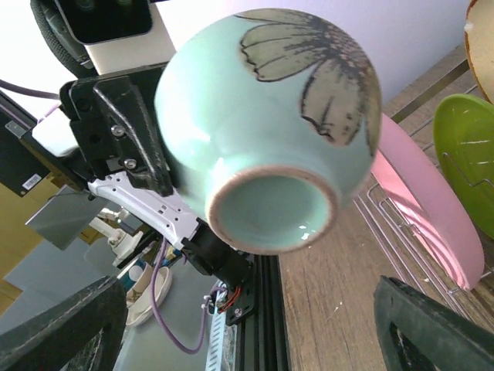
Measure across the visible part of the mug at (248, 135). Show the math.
True size ~ 9.8 cm
Edge pixels: (168, 158), (381, 99)
Size in the image = sqrt((381 - 168)**2 + (158 - 99)**2) = 221 px
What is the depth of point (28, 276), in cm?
282.7
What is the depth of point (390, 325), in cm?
8.3
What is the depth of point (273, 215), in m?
0.130
